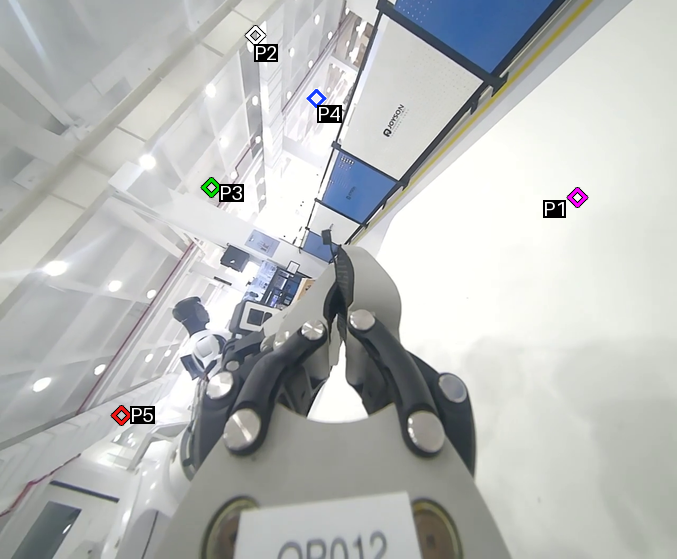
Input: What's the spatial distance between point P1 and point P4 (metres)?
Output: Approx. 8.97 m
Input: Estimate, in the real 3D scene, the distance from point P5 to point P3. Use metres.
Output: Approx. 6.73 m
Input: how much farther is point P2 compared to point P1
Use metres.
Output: Approx. 5.59 m
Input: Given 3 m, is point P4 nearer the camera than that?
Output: No
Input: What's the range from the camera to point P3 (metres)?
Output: Approx. 6.69 m
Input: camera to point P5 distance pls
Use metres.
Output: Approx. 6.33 m
